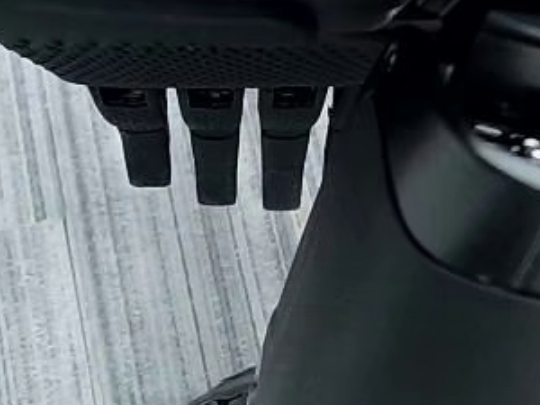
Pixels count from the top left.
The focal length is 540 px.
Looking through the camera, the spot at (x=468, y=288) is about 2.5 inches away.
The segment joining the spot at (x=339, y=249) and the spot at (x=283, y=202) has a length of 4.7 inches.
Going straight from the spot at (x=314, y=323) to the spot at (x=227, y=146) covers 3.7 inches.
Seen from the camera, the spot at (x=434, y=389) lies at a depth of 2.9 inches.
